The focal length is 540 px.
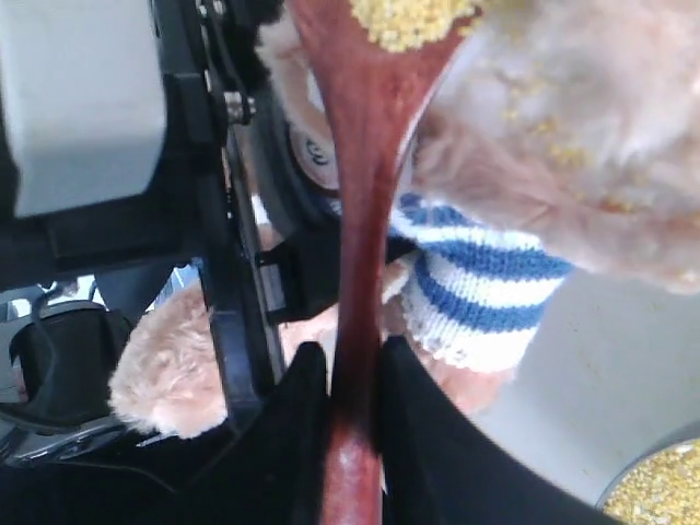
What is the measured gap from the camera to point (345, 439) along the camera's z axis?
10.7cm

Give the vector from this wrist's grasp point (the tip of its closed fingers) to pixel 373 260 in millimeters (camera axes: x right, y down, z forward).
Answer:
(6, -28, -12)

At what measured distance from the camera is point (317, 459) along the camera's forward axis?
0.322 feet

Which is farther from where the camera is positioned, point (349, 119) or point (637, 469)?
point (637, 469)

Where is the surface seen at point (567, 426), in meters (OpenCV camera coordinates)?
(0.106, 0.090, 0.264)

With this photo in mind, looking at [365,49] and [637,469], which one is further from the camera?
[637,469]

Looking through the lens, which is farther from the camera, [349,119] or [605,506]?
[605,506]

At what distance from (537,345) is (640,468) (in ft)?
0.32

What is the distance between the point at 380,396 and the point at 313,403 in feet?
0.05

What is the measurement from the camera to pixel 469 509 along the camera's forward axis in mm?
60

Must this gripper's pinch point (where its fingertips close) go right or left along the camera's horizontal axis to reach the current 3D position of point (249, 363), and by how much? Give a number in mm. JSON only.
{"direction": "left", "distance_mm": 31}

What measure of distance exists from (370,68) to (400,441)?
2.63 inches

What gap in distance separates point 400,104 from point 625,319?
0.609 ft

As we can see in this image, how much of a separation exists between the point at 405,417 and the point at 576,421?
211 millimetres

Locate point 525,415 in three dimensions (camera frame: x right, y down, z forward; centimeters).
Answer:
(9.2, 9.0, 28.1)

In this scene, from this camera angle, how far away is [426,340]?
7.38 inches

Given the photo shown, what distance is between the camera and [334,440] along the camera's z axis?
0.11 metres

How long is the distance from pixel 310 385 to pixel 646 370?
19.5 cm

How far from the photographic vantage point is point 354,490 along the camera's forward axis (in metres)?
0.11

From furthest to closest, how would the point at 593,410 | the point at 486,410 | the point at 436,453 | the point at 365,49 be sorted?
1. the point at 486,410
2. the point at 593,410
3. the point at 365,49
4. the point at 436,453

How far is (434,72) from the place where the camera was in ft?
0.34

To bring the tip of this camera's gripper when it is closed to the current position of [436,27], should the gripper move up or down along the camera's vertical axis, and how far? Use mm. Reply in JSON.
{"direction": "up", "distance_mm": 72}

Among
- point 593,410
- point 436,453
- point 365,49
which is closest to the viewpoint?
point 436,453

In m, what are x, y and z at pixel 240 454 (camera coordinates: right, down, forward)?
(-0.015, 0.030, 0.075)

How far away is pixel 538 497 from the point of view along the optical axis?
63mm

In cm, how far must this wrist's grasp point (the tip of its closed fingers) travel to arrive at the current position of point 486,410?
20.5

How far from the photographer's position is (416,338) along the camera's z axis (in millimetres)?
189
